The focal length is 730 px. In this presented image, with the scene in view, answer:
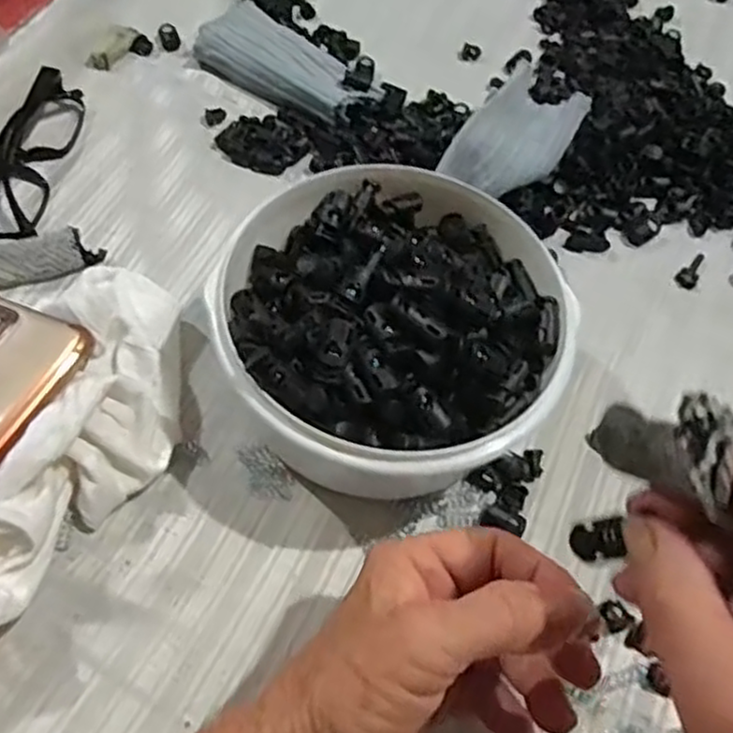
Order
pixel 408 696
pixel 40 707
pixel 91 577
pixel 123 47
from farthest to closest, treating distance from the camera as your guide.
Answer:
pixel 123 47 → pixel 91 577 → pixel 40 707 → pixel 408 696

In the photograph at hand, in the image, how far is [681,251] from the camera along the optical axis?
0.458 metres

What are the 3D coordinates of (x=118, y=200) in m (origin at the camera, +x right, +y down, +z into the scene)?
(-0.152, -0.101, 0.426)

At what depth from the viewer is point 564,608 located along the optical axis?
240mm

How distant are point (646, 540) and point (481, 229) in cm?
19.8

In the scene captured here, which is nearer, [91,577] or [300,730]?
[300,730]

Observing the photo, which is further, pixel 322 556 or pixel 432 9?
pixel 432 9

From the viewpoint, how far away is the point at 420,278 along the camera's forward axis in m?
0.314

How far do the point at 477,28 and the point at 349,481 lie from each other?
0.385m

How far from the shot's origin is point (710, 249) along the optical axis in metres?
0.460

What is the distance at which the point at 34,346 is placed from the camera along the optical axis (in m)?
0.331

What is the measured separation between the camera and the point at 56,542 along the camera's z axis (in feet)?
1.047

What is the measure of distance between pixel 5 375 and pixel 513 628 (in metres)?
0.242

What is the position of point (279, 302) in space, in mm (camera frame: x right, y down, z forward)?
(-41, -30, 332)

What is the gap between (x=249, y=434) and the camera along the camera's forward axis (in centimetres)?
36.4

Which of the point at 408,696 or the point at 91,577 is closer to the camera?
the point at 408,696

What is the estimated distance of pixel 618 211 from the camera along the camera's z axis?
0.461m

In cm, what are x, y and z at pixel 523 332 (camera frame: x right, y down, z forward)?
(7.1, -1.6, 33.6)

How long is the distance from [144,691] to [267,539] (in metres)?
0.079

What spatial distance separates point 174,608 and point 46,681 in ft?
0.187

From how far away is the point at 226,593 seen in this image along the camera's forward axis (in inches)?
12.80

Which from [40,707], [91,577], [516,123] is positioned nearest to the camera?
[40,707]

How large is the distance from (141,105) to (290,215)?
0.630ft
